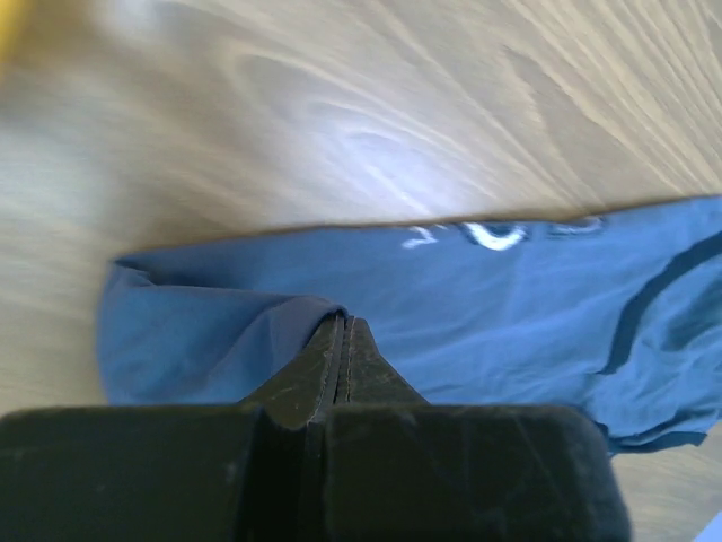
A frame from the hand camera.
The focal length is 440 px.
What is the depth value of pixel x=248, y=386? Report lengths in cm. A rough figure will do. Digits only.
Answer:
18
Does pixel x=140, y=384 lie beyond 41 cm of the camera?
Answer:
No
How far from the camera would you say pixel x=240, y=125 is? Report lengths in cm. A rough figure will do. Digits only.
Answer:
19
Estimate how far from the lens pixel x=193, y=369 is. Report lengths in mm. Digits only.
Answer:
197
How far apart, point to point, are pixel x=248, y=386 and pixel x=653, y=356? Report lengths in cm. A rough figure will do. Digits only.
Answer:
36
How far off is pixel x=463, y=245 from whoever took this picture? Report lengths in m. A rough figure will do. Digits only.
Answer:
0.26
